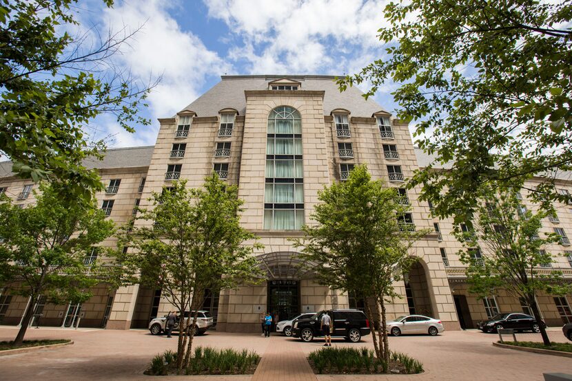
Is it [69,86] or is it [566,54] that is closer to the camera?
[566,54]

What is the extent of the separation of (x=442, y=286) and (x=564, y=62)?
21565 millimetres

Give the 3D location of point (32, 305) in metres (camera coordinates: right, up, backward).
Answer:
(-12.84, -5.80, -13.81)

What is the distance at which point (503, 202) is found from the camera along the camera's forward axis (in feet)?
52.3

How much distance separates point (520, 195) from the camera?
32.8m

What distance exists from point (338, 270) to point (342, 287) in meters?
0.75

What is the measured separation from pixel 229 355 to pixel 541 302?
34.2 m

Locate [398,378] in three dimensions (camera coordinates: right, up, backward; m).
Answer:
(3.33, -5.57, -8.07)

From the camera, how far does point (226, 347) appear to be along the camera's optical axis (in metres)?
13.2

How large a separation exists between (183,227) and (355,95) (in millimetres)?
31334

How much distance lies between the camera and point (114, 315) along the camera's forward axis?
72.1 feet

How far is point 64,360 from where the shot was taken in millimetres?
10492

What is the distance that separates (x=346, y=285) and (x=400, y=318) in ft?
39.5

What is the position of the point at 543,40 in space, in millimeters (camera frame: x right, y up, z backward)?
(5961, 3472, -6328)

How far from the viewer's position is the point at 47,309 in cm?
2633

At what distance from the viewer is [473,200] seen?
20.1 feet

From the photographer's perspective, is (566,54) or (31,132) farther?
(566,54)

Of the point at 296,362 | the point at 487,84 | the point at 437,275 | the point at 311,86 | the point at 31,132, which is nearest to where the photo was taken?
the point at 31,132

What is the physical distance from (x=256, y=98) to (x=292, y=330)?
2287 cm

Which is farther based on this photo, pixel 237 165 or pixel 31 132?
pixel 237 165

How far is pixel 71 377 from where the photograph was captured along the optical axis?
8.21 m

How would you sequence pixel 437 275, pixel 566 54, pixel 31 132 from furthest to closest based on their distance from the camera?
pixel 437 275, pixel 566 54, pixel 31 132

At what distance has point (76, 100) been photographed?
7.00 m
